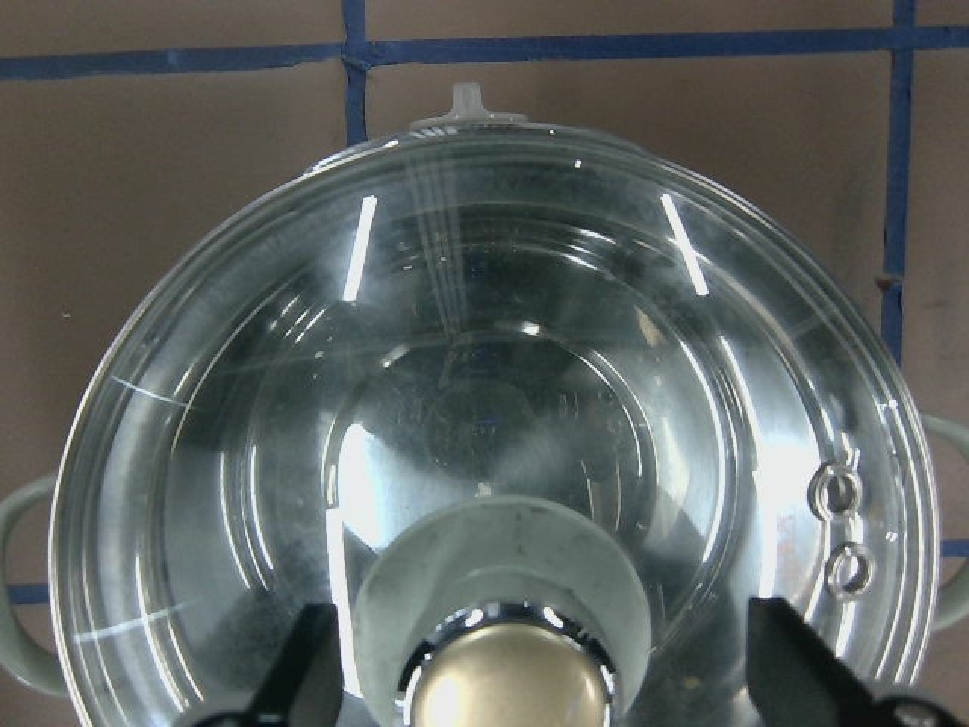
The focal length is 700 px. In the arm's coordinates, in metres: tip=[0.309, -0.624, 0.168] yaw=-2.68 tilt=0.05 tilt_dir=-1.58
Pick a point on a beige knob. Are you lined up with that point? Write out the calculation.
Beige knob: pixel (509, 674)
Going straight down, the gripper lands at: (539, 617)
Gap right in the image ≈ -0.009 m
Gap up in the image ≈ 0.000 m
Image right, in the arm's axes = (cos(yaw), sin(yaw)) = (cos(-2.68), sin(-2.68)) = (-0.895, -0.445)
Image up, in the arm's axes = (-sin(yaw), cos(yaw)) = (0.445, -0.895)
Move = gap right × image right + gap up × image up = -0.009 × (-0.895, -0.445) + 0.000 × (0.445, -0.895) = (0.008, 0.004) m
Target = tip + move = (0.309, -0.624) + (0.008, 0.004) = (0.317, -0.620) m
Distance to move = √(0.008² + 0.004²) = 0.009 m
Lined up (within 0.02 m)? 0.009 < 0.02, so yes
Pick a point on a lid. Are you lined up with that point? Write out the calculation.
Lid: pixel (721, 423)
Going straight down, the gripper lands at: (539, 617)
Gap right in the image ≈ 0.067 m
Gap up in the image ≈ 0.031 m
Image right, in the arm's axes = (cos(yaw), sin(yaw)) = (cos(-2.68), sin(-2.68)) = (-0.895, -0.445)
Image up, in the arm's axes = (-sin(yaw), cos(yaw)) = (0.445, -0.895)
Move = gap right × image right + gap up × image up = 0.067 × (-0.895, -0.445) + 0.031 × (0.445, -0.895) = (-0.046, -0.058) m
Target = tip + move = (0.309, -0.624) + (-0.046, -0.058) = (0.263, -0.682) m
Distance to move = √((-0.046)² + (-0.058)²) = 0.074 m
Lined up (within 0.02 m)? 0.074 ≥ 0.02, so no
